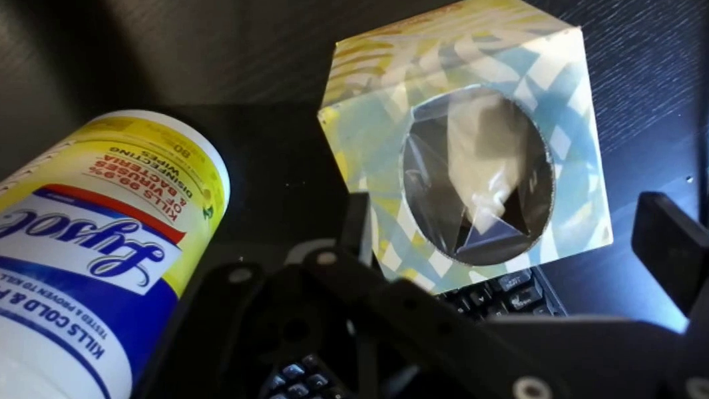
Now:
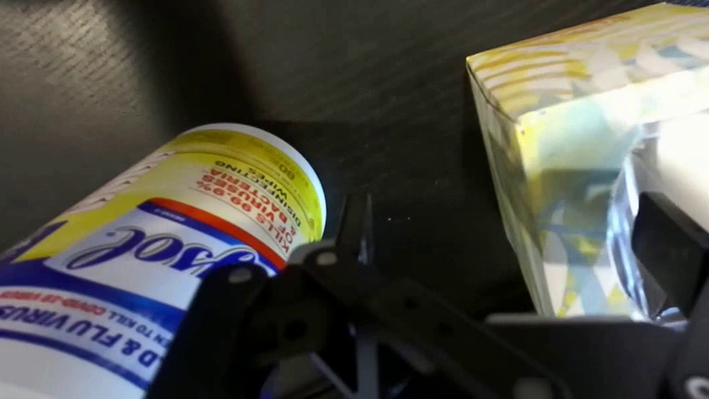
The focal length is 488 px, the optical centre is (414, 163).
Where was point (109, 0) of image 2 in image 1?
[6, 6]
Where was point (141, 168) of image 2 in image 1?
[43, 158]
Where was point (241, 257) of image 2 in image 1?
[124, 227]
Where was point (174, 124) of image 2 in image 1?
[82, 113]
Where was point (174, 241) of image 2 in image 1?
[62, 218]
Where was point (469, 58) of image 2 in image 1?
[337, 44]
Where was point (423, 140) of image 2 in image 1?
[308, 115]
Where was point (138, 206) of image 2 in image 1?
[34, 192]
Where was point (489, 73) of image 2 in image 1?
[338, 62]
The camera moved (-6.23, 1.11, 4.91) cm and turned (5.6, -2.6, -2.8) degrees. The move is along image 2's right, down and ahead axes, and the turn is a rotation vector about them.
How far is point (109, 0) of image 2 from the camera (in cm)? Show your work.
Same point in image 1: (6, 6)
Lens distortion: small
Corrected for the turn = (6, 6) rotated by (-5.6, 2.6, 2.8) degrees = (59, 44)
Shift in x = 59 − 109 = -50 px
Pixels from centre = 59 − 414 = -355 px
Depth = (focal length × move right − pixels from centre × move ahead) / shift = (488 × (-6.23) − (-355) × 4.91) / (-50) = (-3040.24 − (-1743.05)) / (-50) = -1297.19 / (-50) = 25.9 cm
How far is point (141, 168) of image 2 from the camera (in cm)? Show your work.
Same point in image 1: (43, 158)
Lens distortion: small
Corrected for the turn = (43, 158) rotated by (-5.6, 2.6, 2.8) degrees = (76, 188)
Shift in x = 76 − 141 = -65 px
Pixels from centre = 76 − 414 = -338 px
Depth = (focal length × move right − pixels from centre × move ahead) / shift = (488 × (-6.23) − (-338) × 4.91) / (-65) = (-3040.24 − (-1659.58)) / (-65) = -1380.66 / (-65) = 21.2 cm
